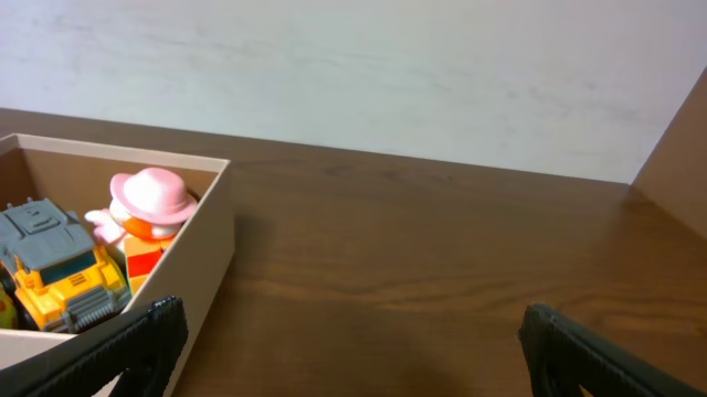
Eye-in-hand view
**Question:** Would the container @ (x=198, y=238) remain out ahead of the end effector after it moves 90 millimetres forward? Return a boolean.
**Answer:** True

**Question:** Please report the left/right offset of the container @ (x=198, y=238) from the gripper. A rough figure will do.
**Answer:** Left: 107 millimetres

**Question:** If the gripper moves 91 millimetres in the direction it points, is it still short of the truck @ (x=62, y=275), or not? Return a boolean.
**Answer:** True

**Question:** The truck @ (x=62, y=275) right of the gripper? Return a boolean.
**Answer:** False

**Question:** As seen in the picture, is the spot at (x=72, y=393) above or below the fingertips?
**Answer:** Below

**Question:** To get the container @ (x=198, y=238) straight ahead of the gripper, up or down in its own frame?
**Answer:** Down

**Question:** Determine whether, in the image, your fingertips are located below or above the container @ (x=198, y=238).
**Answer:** Below

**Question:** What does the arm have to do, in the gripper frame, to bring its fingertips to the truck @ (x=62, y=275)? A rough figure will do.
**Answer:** Left: 192 millimetres, down: 74 millimetres, forward: 120 millimetres

